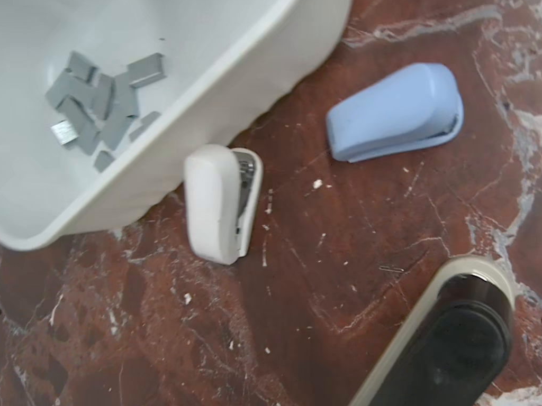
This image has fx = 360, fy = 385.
1. which is nearer, the black top handle near [428, 359] or the short white plastic stapler near [217, 203]
the black top handle
2. Judging by depth only, is the spot at [6, 84] nearer to the viewer than the spot at [390, 249]? Reply YES or NO.
NO
3. If you stretched a string from the short white plastic stapler near [217, 203] straight to the black top handle near [428, 359], how long would it be?
12.3 cm
